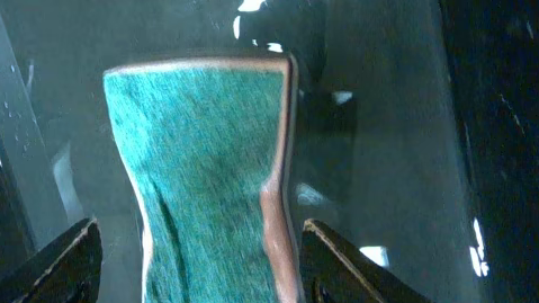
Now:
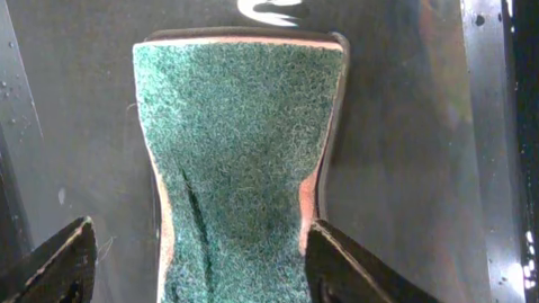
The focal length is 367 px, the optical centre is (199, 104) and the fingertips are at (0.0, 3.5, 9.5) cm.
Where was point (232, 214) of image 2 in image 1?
[194, 220]
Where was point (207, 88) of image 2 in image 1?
[167, 110]
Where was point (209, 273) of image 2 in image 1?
[183, 272]
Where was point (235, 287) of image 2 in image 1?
[203, 284]
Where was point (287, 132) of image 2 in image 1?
[239, 147]
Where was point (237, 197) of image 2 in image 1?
[198, 205]
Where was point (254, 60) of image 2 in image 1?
[205, 85]
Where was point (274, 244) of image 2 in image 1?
[236, 245]
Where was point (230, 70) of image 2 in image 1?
[185, 94]
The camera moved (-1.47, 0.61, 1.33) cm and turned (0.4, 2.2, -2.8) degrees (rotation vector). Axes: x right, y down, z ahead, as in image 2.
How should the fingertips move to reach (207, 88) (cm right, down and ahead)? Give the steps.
Match in image 1: (167, 110)
Lens distortion: small
Corrected for the turn = (167, 110) rotated by (-0.4, -2.2, 2.8) degrees = (152, 111)
Shift in x = 152 - 207 = -55 px
Pixels from centre = 152 - 199 = -47 px
Depth = (focal length × move right - pixels from centre × move ahead) / shift = (367 × (-1.47) - (-47) × 1.33) / (-55) = (-539.49 - (-62.51)) / (-55) = -476.98 / (-55) = 8.7 cm
Right of the camera = (x - centre x) × depth / focal length = (207 - 199) × 8.7 / 367 = 0.2 cm
Down from the camera = (y - centre y) × depth / focal length = (88 - 104) × 8.7 / 367 = -0.4 cm
From the fingertips = (right, down, depth) - fingertips = (0.2, -0.4, 8.7) - (0.0, 3.5, 9.5) = (0.2, -3.9, -0.8) cm
Between the fingers? no
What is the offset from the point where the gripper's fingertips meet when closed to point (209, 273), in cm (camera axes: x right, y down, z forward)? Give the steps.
Match in image 1: (183, 272)
Lens distortion: small
Corrected for the turn = (183, 272) rotated by (-0.4, -2.2, 2.8) degrees = (160, 274)
Shift in x = 160 - 209 = -49 px
Pixels from centre = 160 - 199 = -39 px
Depth = (focal length × move right - pixels from centre × move ahead) / shift = (367 × (-1.47) - (-39) × 1.33) / (-49) = (-539.49 - (-51.87)) / (-49) = -487.62 / (-49) = 10.0 cm
Right of the camera = (x - centre x) × depth / focal length = (209 - 199) × 10.0 / 367 = 0.3 cm
Down from the camera = (y - centre y) × depth / focal length = (273 - 104) × 10.0 / 367 = 4.6 cm
From the fingertips = (right, down, depth) - fingertips = (0.3, 4.6, 10.0) - (0.0, 3.5, 9.5) = (0.3, 1.1, 0.5) cm
Between the fingers? maybe
